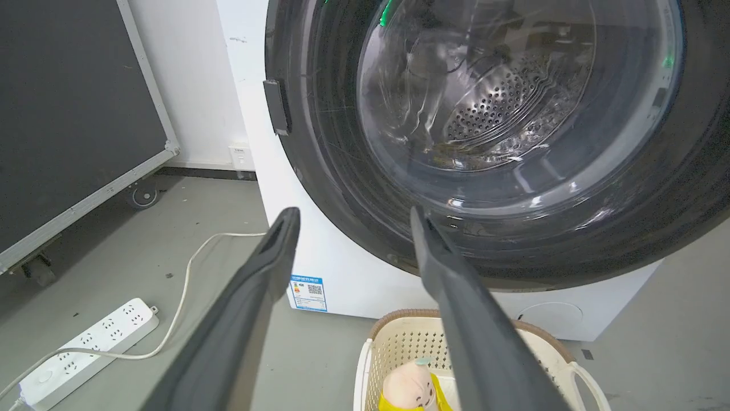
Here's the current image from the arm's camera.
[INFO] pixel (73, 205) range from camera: 28 in
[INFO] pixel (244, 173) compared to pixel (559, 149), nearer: pixel (559, 149)
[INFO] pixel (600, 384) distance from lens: 19 in
